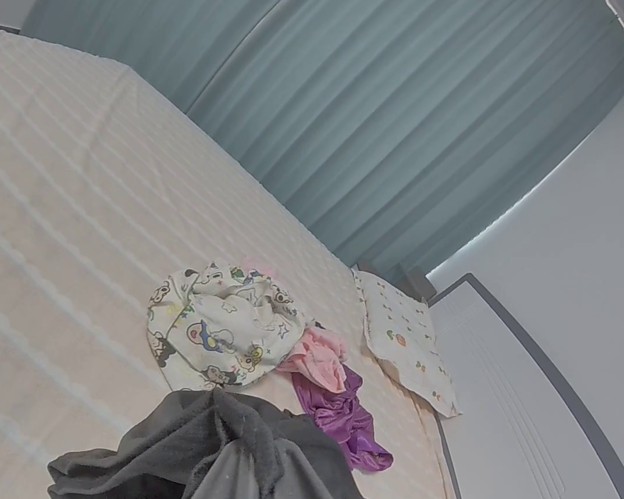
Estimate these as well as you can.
Q1. How far away from the viewer does the spot at pixel column 382, row 400 sit? A rough figure will do. Spell it out.
A1. Thirty inches.

Q2. The spot at pixel column 204, row 267 is how far from the camera? A rough figure will do. Spell it out.
A2. Twenty-two inches.

Q3. Figure out whether the spot at pixel column 330, row 25 or the spot at pixel column 409, row 412 is nearer the camera.
A3. The spot at pixel column 409, row 412.

Q4. i need the depth for the spot at pixel column 43, row 282
A rough figure will do. Spell it out.
A4. Eleven inches.

Q5. From the camera, how far is the spot at pixel column 460, row 175? A rough figure will do. Spell it out.
A5. Sixty-six inches.

Q6. In this picture, how far from the camera is the spot at pixel column 452, row 470? A rough figure will do. Spell it out.
A6. Thirty inches.

